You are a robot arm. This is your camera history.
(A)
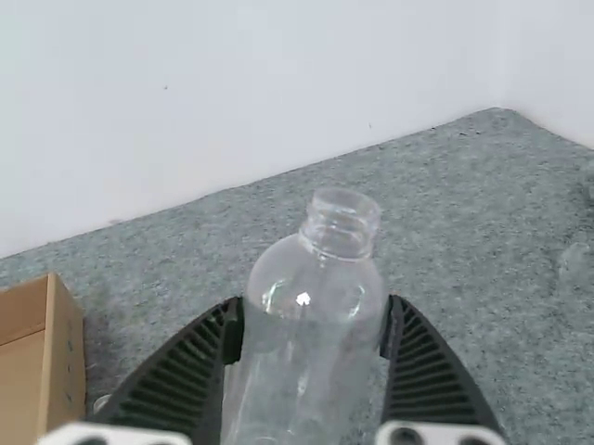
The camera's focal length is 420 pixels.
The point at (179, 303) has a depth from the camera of 35.9 cm.
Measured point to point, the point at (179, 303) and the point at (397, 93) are 36.0 cm apart.
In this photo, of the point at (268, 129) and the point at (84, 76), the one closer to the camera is the point at (84, 76).
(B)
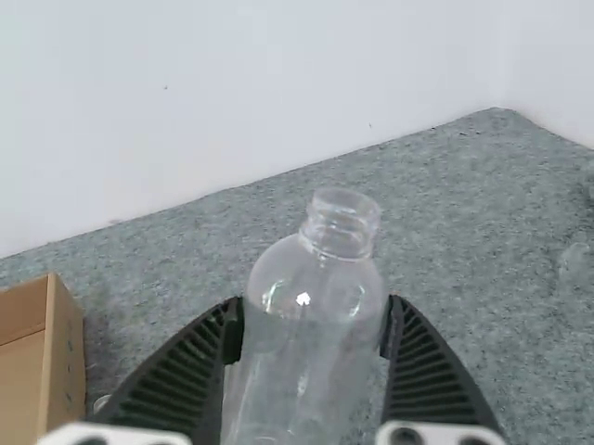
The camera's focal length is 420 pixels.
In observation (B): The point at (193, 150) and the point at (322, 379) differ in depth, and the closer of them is the point at (322, 379).
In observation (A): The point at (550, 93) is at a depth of 52.6 cm.
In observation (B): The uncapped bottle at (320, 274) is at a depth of 12.8 cm.
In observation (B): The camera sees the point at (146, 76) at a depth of 40.9 cm.
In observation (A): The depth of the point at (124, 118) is 42.1 cm.
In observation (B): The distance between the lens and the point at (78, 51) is 37.7 cm.
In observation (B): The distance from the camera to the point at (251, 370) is 13.4 cm.
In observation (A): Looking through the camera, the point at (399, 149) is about 52.9 cm away.
